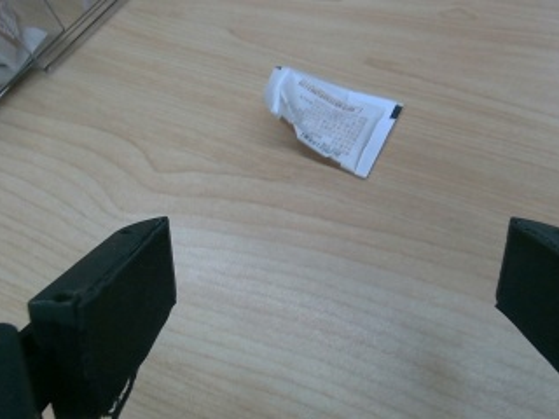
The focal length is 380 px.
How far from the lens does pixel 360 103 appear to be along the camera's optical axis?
0.625ft

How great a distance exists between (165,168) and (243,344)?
0.313ft

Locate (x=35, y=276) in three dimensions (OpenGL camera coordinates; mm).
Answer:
(-105, -29, -169)

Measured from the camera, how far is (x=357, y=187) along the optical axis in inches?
6.66

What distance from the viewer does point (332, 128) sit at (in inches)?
7.07

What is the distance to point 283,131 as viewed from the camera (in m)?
0.192

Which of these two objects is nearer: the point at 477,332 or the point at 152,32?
the point at 477,332

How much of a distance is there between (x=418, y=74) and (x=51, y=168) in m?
0.198

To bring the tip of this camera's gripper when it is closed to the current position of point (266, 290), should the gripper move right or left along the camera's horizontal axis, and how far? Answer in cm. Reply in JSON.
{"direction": "left", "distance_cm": 2.1}

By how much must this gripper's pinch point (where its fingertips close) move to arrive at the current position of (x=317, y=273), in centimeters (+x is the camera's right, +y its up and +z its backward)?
(-0.1, -1.7, -4.0)

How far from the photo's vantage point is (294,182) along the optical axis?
0.575 ft

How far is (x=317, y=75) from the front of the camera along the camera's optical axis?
21.0 centimetres

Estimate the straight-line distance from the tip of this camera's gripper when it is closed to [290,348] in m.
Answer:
0.052

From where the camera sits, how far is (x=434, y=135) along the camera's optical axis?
7.01 inches

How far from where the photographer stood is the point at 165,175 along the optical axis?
7.38 inches

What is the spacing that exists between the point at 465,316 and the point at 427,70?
5.24 inches

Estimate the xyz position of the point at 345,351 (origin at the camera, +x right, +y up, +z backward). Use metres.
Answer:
(0.024, -0.051, -0.135)

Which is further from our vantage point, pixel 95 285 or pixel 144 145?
pixel 144 145

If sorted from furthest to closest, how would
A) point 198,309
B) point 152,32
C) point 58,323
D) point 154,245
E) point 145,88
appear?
1. point 152,32
2. point 145,88
3. point 198,309
4. point 154,245
5. point 58,323

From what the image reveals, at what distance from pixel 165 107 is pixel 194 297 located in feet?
0.369

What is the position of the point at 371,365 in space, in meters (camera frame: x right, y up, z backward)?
(0.033, -0.055, -0.132)

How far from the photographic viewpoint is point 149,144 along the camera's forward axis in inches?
7.87

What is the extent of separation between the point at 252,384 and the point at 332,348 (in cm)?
3.1

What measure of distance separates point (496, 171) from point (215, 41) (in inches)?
7.02

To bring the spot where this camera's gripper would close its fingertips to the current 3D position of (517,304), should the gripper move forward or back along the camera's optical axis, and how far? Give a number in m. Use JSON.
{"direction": "back", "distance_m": 0.027}

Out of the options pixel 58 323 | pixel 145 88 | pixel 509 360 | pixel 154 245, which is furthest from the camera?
pixel 145 88

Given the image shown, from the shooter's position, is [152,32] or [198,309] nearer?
[198,309]
